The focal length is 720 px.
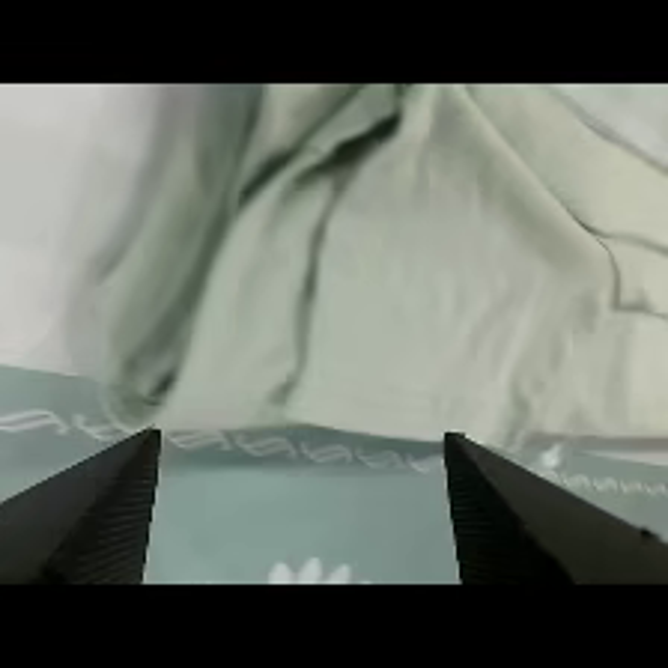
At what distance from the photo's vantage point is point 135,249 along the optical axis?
0.848ft

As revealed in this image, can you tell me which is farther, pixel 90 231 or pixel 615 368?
pixel 615 368

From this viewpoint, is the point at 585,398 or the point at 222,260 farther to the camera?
the point at 585,398

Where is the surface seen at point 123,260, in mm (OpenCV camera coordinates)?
(-67, -30, 257)

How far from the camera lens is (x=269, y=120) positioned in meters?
0.274

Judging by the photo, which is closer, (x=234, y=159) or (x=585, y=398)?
(x=234, y=159)

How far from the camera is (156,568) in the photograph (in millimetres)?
292

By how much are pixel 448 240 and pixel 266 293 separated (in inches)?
3.99

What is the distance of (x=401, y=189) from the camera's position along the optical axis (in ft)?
1.043

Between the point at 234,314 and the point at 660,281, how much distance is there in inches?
11.86

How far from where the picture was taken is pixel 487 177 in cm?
34.5

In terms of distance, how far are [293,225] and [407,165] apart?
0.207ft

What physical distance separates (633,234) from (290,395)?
0.799 feet

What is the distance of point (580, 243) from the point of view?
396mm

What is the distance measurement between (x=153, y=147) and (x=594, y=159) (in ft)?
0.815

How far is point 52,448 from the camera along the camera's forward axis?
25.7 cm

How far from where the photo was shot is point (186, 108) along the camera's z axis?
0.845 feet

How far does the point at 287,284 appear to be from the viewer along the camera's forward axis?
0.297 m

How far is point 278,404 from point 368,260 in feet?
0.244

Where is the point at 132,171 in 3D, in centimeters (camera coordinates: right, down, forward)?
(-6.3, -6.1, 25.2)

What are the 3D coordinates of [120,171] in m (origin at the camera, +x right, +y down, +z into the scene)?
(-0.066, -0.061, 0.250)
